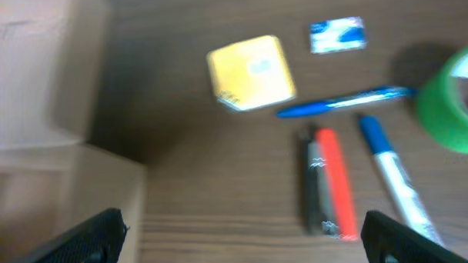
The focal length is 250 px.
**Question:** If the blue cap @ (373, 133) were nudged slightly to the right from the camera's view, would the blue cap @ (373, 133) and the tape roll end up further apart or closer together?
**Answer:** closer together

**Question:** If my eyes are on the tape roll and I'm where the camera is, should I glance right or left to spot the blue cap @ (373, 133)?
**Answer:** left

